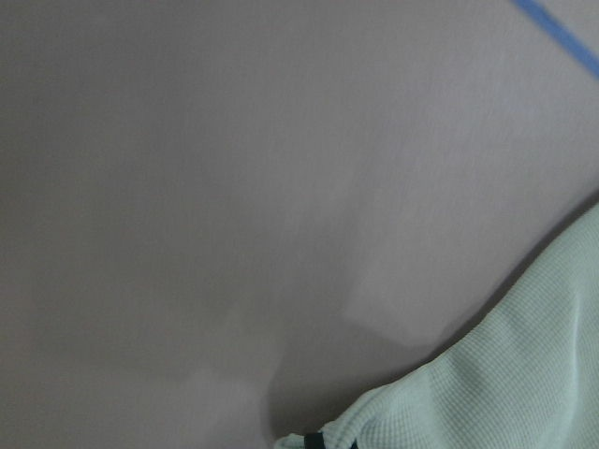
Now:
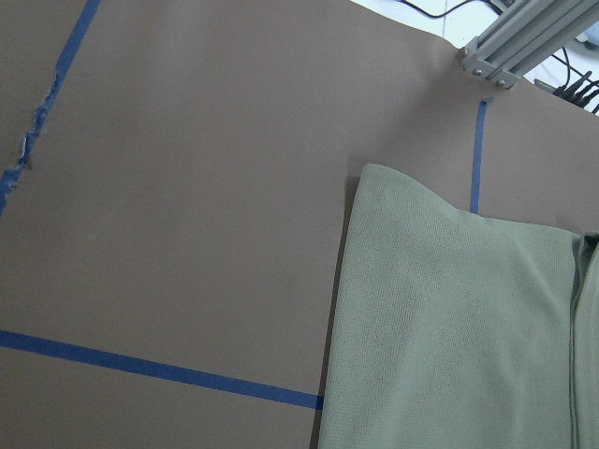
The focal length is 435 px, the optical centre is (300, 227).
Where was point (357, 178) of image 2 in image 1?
out of view
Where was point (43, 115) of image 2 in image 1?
out of view
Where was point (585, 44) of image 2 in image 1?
out of view
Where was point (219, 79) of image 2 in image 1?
out of view
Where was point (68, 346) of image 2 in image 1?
out of view
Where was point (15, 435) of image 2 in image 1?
out of view
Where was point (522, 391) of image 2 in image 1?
out of view
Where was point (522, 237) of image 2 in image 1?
out of view
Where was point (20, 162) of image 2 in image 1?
out of view
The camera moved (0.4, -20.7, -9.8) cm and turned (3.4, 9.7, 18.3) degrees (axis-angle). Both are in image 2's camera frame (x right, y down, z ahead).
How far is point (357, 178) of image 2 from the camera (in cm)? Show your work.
Same point in image 1: out of view, so can't triangulate
Estimated depth ≈ 40.9 cm
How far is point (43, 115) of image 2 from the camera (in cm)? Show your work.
Same point in image 1: out of view, so can't triangulate
Estimated depth ≈ 33.2 cm
